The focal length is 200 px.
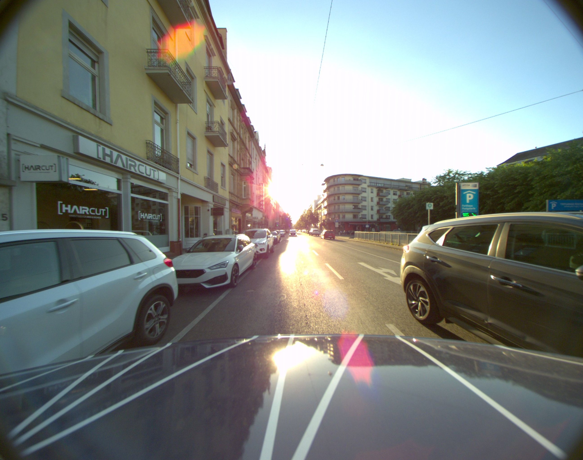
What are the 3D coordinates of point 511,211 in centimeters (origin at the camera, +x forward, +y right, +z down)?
(1906, 2034, -196)

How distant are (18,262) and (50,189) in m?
4.61

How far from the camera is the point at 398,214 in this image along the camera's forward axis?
33.9 meters

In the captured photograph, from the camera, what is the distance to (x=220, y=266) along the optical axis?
5.19m

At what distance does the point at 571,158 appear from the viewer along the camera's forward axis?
14023 mm

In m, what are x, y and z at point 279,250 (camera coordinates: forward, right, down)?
(16.48, -1.06, 1.45)

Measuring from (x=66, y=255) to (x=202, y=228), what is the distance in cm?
1430

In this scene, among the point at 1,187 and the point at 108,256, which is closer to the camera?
the point at 108,256

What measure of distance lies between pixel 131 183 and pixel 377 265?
35.9ft

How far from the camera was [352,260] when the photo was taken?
34.6 feet

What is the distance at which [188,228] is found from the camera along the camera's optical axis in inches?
664

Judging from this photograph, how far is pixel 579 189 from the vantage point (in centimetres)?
1287

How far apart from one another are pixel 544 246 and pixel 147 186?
1176 centimetres

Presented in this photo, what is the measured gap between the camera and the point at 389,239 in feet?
63.1

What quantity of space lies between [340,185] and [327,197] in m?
10.5

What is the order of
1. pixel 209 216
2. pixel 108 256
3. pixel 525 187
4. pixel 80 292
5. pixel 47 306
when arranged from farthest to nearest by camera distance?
1. pixel 525 187
2. pixel 209 216
3. pixel 108 256
4. pixel 80 292
5. pixel 47 306

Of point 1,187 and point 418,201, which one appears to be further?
point 418,201

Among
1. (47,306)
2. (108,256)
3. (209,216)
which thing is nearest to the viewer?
(47,306)

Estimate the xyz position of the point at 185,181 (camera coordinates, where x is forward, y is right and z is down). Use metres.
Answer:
(11.93, -6.26, -2.95)

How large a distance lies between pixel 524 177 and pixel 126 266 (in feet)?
92.8

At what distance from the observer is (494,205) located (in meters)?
20.2

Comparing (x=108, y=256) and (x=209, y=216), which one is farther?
(x=209, y=216)

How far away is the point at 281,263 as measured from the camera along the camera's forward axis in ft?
33.4
